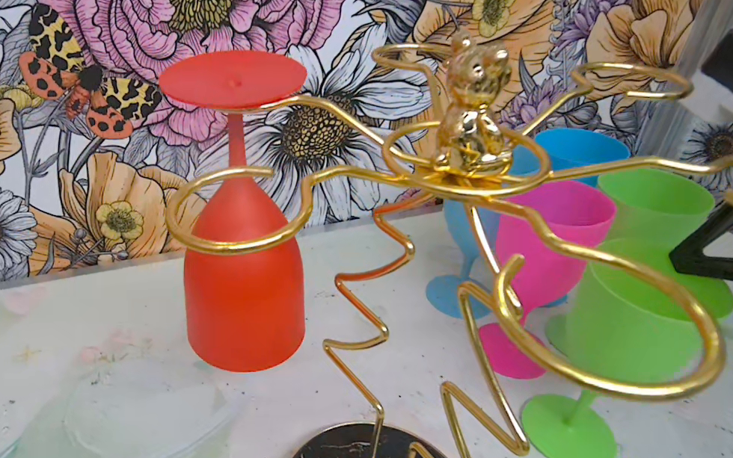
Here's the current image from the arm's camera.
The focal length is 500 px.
Please report the distance between the lens and the surface at (668, 184). No need to be exact. Write numbers in words. -> five hundred thirty-eight millimetres
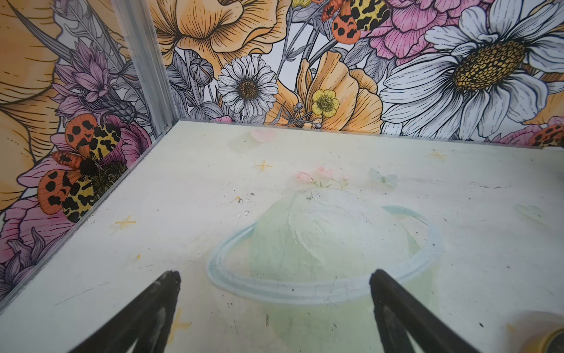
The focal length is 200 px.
Please report the distance between the lens and the surface at (162, 41). No need to be exact. Write numbers in words. -> three hundred eighty-six millimetres
